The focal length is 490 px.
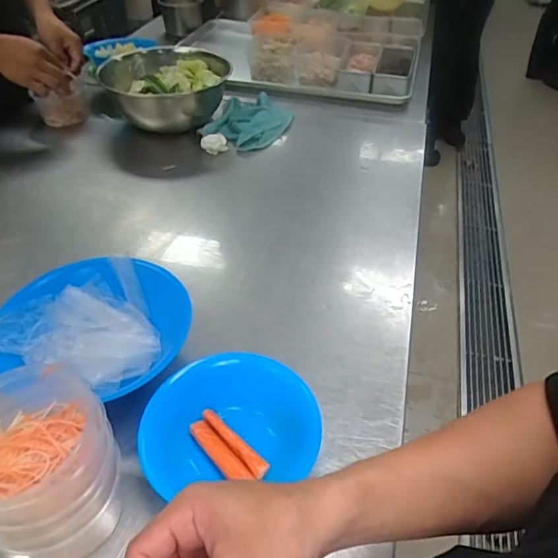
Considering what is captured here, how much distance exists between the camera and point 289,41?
1234 mm

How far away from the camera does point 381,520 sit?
0.30 meters

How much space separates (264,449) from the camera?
1.631 ft

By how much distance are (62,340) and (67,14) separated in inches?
59.18

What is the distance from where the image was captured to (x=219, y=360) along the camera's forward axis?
538 millimetres

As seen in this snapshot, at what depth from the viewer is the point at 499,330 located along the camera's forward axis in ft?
5.78

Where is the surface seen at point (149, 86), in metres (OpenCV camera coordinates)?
(-0.256, -0.380, 0.961)

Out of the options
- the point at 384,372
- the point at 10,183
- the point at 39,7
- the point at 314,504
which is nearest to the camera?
the point at 314,504

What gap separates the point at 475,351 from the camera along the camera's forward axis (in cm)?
171.2

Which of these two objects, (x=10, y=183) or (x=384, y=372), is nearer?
(x=384, y=372)

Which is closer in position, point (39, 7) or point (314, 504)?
point (314, 504)

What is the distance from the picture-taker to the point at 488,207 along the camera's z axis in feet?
7.79

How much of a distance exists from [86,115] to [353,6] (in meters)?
0.93

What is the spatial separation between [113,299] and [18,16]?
2.662ft

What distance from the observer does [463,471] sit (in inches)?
12.58

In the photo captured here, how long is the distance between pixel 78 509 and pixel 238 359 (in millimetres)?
207

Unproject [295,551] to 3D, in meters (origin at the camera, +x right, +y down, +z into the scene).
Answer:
(0.009, 0.147, 0.263)

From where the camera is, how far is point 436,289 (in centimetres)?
204.6

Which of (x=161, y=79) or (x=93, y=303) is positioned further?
(x=161, y=79)

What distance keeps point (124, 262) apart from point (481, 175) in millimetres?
2401

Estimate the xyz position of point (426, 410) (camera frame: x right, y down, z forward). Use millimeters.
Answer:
(469, 418, 1550)

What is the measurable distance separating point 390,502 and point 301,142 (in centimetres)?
82.6

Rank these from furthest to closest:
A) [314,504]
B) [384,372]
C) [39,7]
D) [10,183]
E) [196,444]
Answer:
[39,7]
[10,183]
[384,372]
[196,444]
[314,504]
